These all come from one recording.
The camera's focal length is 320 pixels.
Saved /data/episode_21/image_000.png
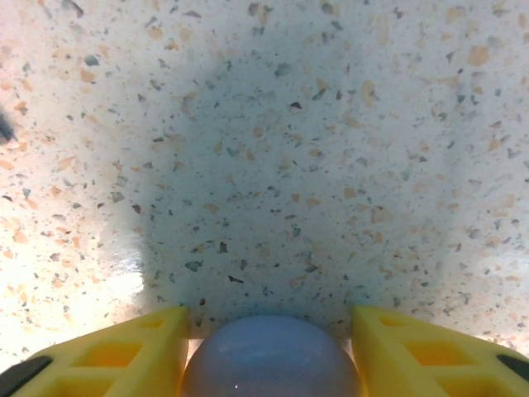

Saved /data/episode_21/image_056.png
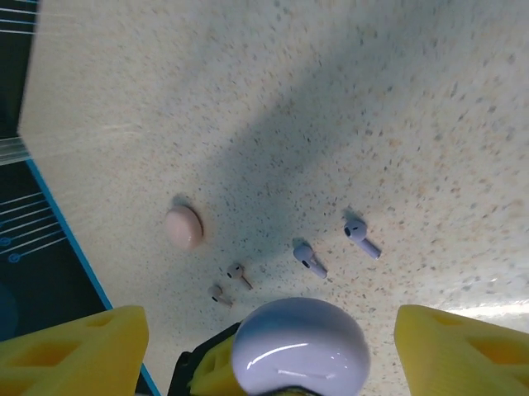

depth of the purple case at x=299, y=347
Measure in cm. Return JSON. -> {"estimate_cm": 10.3}
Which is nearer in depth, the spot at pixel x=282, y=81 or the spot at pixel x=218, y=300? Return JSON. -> {"estimate": "spot at pixel x=282, y=81"}
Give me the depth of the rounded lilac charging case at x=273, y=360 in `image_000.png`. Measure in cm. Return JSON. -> {"estimate_cm": 7.6}
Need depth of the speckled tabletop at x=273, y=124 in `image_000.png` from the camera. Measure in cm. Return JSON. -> {"estimate_cm": 7.5}
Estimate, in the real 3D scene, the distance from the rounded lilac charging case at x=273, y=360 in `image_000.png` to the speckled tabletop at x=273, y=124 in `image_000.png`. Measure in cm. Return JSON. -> {"estimate_cm": 5.5}
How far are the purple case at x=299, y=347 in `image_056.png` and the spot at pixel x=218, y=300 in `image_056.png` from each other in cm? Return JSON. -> {"estimate_cm": 27.2}
